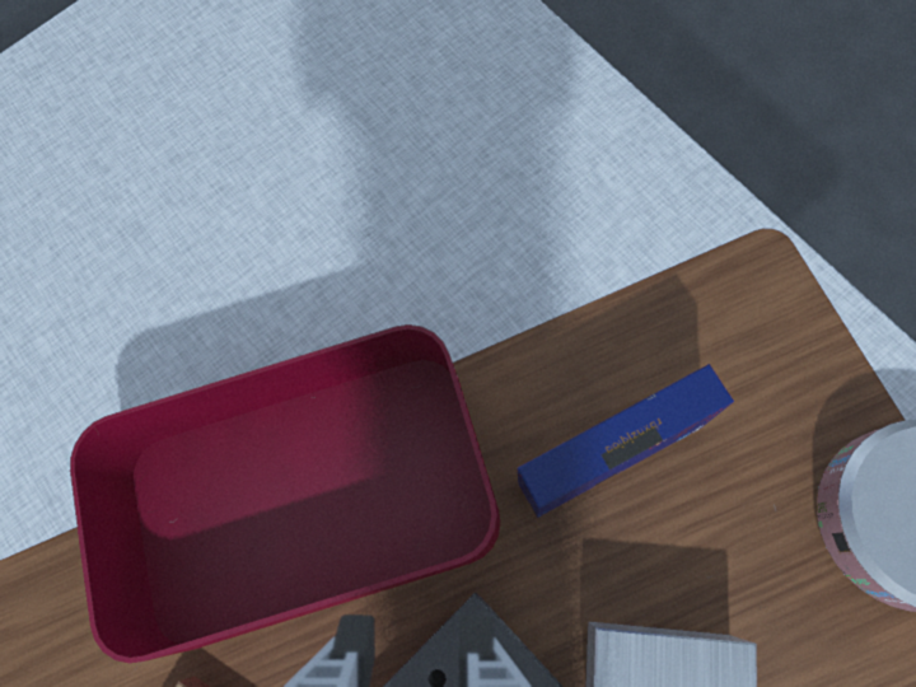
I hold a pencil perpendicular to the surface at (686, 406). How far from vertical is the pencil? 0°.
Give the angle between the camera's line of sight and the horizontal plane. 73°.
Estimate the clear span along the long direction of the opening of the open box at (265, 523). 17.8 cm.
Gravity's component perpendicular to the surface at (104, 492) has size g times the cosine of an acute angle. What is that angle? 90°.
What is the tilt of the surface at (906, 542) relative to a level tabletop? 0°.
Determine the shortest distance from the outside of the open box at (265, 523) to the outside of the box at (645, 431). 1.3 cm.
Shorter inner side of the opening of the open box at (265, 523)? 10.6 cm.
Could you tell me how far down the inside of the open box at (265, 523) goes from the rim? 5.5 cm.
